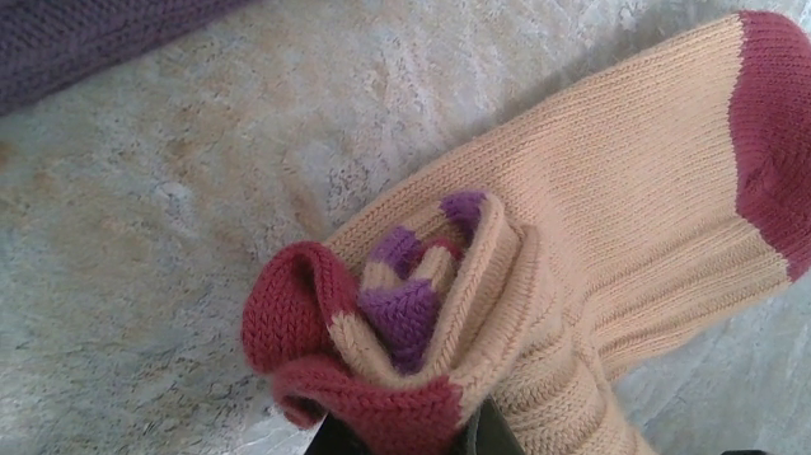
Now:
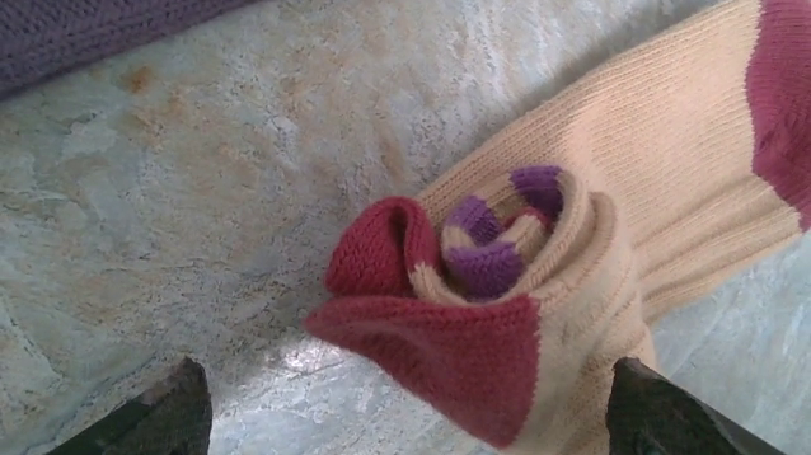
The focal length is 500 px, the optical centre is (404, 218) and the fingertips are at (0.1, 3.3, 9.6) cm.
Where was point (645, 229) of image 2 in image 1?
[610, 270]
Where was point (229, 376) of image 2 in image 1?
out of view
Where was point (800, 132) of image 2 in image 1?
[789, 172]
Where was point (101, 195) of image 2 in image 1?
out of view
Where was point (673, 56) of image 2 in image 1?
[644, 82]
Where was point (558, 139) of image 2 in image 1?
[506, 167]
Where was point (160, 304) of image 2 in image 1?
[46, 394]
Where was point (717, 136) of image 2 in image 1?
[696, 172]
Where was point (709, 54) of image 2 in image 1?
[686, 81]
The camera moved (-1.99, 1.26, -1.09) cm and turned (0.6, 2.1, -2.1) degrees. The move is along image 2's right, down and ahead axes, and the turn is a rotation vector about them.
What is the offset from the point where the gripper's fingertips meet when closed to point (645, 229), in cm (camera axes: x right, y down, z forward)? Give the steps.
Match in image 1: (610, 270)
Lens distortion: small
Without the rotation = (610, 270) rotated by (-0.6, -2.1, 2.1) degrees = (587, 282)
Parallax in x = 587 − 645 = -58 px
Pixels from centre = 587 − 404 = 183 px
Depth = (focal length × move right − pixels from centre × move ahead) / parallax = (500 × (-1.99) − 183 × (-1.09)) / (-58) = (-995 − (-199.47)) / (-58) = -795.53 / (-58) = 13.7 cm
Right of the camera = (x − centre x) × depth / focal length = (645 − 404) × 13.7 / 500 = 6.6 cm
Down from the camera = (y − centre y) × depth / focal length = (229 − 218) × 13.7 / 500 = 0.3 cm
Offset = (right, down, depth) − fingertips = (6.6, 0.3, 13.7) − (0.1, 3.3, 9.6) = (6.5, -3.0, 4.1) cm
Between the fingers? no
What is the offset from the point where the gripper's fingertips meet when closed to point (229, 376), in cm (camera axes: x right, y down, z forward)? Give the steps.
Match in image 1: out of view, so can't triangulate
Estimated depth ≈ 10.2 cm
Right of the camera = (x − centre x) × depth / focal length = (229 − 404) × 10.2 / 500 = -3.6 cm
Down from the camera = (y − centre y) × depth / focal length = (376 − 218) × 10.2 / 500 = 3.2 cm
Offset = (right, down, depth) − fingertips = (-3.6, 3.2, 10.2) − (0.1, 3.3, 9.6) = (-3.7, -0.1, 0.6) cm
Between the fingers? maybe
